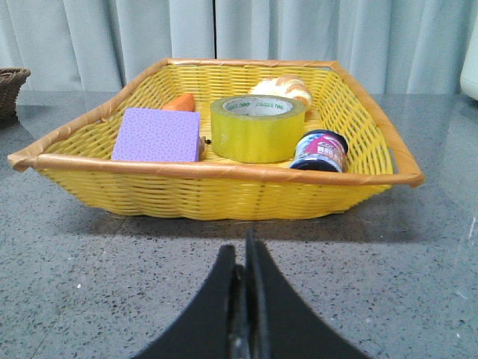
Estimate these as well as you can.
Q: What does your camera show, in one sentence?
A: It shows a yellow basket of assorted small items resting on a speckled grey surface in front of a pale panelled wall.
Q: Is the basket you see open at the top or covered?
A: The basket is open at the top.
Q: Say whether the yellow basket @ [224, 190] is less than 0.3m from the pincer tips.
A: yes
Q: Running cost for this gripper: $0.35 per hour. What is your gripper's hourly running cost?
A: My gripper costs $0.35 per hour to run.
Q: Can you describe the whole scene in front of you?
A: A yellow basket with a brown rim sits on a speckled grey surface, holding a purple block, a roll of yellowish tape, a small dark jar-like item, something orange and a pale tan item. Behind it is a pale panelled wall, with a brown object partly in view at the left edge and a white one at the right. A dark, blurry shape rises from the bottom of the view.
Q: What is the remaining forward travel for the fingers to reach the yellow tape roll @ [258, 127]? No need to be exact.
A: Roughly 0.28m.
Q: Please say distance from gripper finger tip until the purple block @ [157, 135]. No need to be exact.
A: The purple block @ [157, 135] is 0.19m away.
